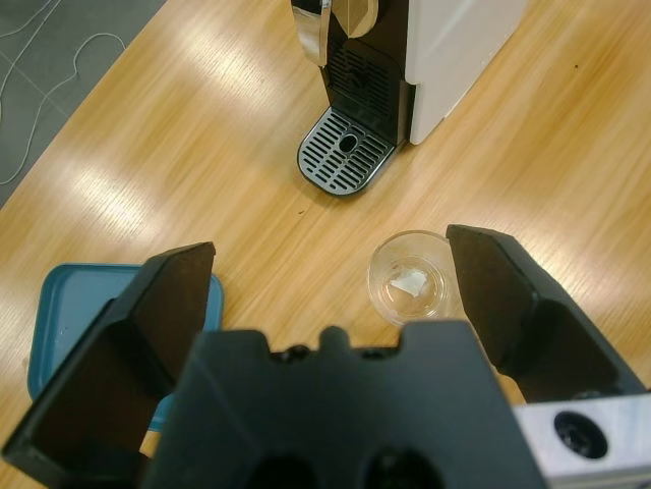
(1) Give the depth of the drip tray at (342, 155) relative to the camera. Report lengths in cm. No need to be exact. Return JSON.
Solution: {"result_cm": 30}
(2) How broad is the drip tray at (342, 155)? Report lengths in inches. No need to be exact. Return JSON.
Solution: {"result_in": 3}
